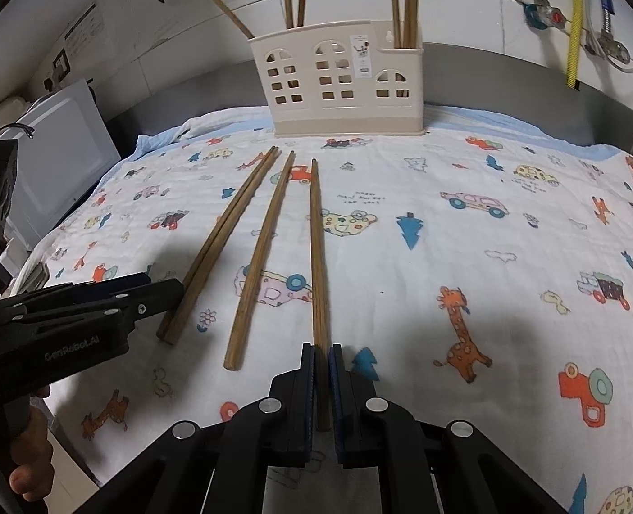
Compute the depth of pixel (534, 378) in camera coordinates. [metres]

~0.095 metres

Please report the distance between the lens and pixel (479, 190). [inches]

~7.9 inches

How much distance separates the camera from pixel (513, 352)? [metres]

~0.108 metres

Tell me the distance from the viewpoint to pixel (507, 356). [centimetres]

~10.7 centimetres

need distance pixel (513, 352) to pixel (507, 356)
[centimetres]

~0.4 centimetres

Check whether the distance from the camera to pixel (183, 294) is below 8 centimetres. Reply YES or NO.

NO

